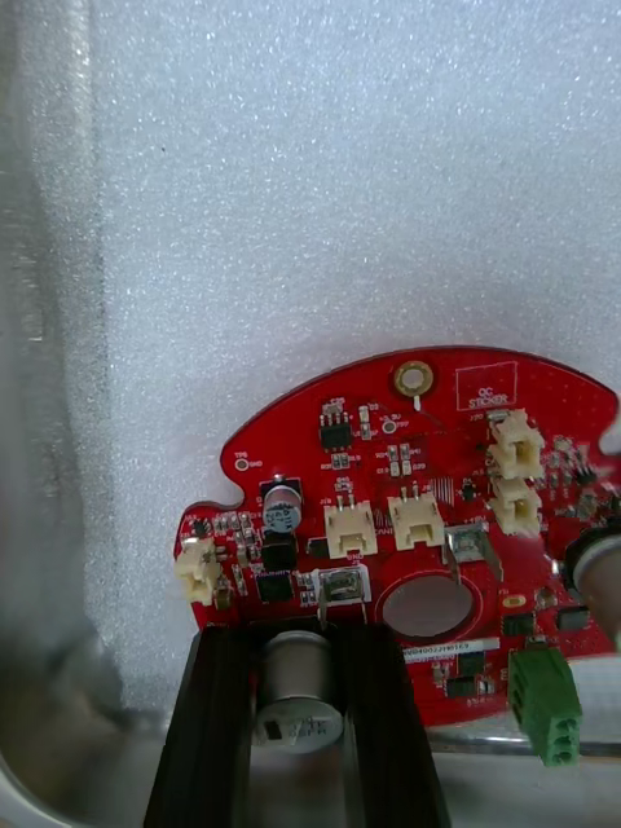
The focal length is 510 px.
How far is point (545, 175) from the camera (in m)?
0.08
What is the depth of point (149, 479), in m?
0.11
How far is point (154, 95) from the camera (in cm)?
8.1
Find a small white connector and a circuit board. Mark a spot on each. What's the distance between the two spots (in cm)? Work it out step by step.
Small white connector: pixel (423, 519), depth ≈ 9.3 cm
Circuit board: pixel (478, 484), depth ≈ 9.4 cm
Offset across the image ≈ 1.2 cm
Depth offset = 9.4 - 9.3 = 0.1 cm
Total distance = √(offset across the image² + depth offset²) = √(1.2² + 0.1²) = 1.2 cm
